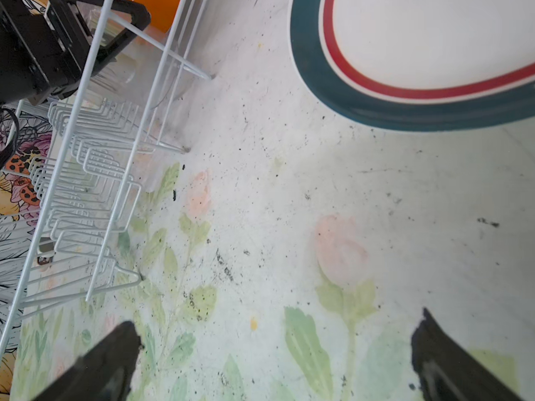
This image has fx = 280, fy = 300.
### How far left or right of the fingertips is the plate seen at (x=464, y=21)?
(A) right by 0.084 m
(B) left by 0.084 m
(A)

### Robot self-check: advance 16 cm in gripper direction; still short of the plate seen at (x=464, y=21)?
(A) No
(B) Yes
(A)

